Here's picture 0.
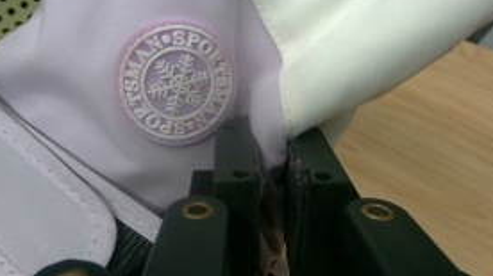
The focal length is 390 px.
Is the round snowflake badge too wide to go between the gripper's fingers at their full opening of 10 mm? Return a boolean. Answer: True
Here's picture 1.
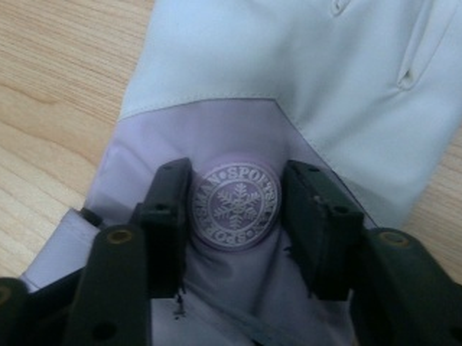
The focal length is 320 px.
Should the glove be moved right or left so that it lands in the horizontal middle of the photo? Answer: Left.
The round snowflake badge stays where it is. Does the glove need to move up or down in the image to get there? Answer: Down.
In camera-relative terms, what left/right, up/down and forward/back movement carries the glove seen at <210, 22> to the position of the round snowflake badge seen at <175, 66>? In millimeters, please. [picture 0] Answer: 8 mm to the left / 10 mm down / 1 mm forward.
